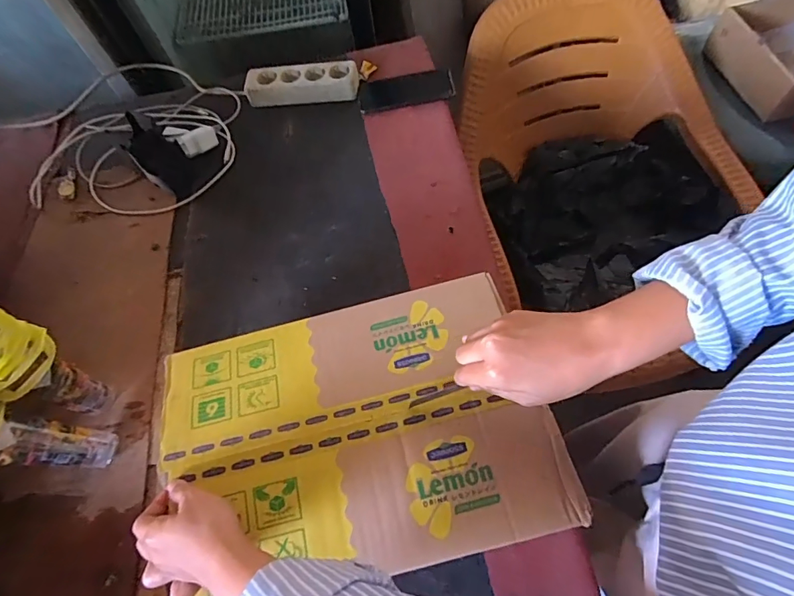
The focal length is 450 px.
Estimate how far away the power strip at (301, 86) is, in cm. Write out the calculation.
Edges: (244, 88), (359, 79)
Physical span ≈ 20.9 cm
Apparent span = √((359 - 244)² + (88 - 79)²) = 115 px
Depth = focal length × physical span / apparent span = 450 × 20.9 / 115 = 81.8 cm
